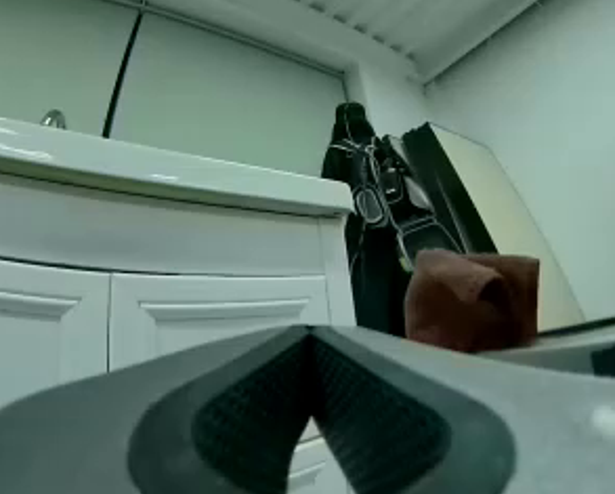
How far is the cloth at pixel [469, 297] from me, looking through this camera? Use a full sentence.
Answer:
The z-distance from the camera to the cloth at pixel [469, 297] is 0.15 m.
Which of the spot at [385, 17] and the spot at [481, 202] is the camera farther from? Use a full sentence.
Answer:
Comparing the spot at [385, 17] with the spot at [481, 202], the object at greater depth is the spot at [385, 17].
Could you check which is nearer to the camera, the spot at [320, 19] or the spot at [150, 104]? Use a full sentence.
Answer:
Of the spot at [150, 104] and the spot at [320, 19], the one nearer the lens is the spot at [150, 104].
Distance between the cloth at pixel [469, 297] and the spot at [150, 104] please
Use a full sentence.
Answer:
The spot at [150, 104] lies at a distance from the cloth at pixel [469, 297] of about 1.89 m.
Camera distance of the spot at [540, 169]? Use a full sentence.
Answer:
Seen from the camera, the spot at [540, 169] lies at a depth of 1.98 m.
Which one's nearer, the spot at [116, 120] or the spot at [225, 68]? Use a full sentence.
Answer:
Depth-wise, of the spot at [116, 120] and the spot at [225, 68], the nearer is the spot at [116, 120].
